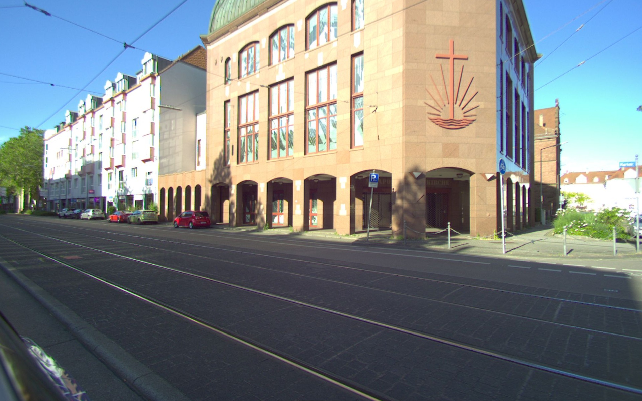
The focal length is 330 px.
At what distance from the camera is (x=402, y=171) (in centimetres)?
1722

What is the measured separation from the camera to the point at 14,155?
234ft

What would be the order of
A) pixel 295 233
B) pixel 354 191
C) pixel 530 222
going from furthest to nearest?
pixel 530 222 → pixel 295 233 → pixel 354 191

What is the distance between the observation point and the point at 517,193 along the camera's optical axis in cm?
2604

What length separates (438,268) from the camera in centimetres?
1078

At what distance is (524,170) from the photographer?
29036 millimetres

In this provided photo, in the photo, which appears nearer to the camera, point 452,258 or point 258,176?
point 452,258

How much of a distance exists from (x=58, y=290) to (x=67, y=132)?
67.1 meters

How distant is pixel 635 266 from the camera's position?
441 inches

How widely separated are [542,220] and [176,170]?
41241 millimetres

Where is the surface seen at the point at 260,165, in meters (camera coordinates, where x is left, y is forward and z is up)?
(4.08, 24.66, 2.46)

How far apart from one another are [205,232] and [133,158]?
2127 centimetres

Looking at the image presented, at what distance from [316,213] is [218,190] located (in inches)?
354

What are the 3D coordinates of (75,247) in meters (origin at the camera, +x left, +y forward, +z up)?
(13.24, 18.32, -2.57)

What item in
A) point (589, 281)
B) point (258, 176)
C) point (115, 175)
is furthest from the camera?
point (115, 175)

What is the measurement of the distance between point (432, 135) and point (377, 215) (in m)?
9.29

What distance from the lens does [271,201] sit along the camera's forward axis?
24.5m

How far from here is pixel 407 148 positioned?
16.9 metres

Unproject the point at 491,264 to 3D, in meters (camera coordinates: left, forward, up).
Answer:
(-6.36, 12.12, -2.29)

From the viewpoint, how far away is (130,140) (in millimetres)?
41401

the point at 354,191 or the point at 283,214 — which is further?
the point at 283,214

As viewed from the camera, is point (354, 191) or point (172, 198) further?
point (172, 198)

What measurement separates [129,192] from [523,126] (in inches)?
1705
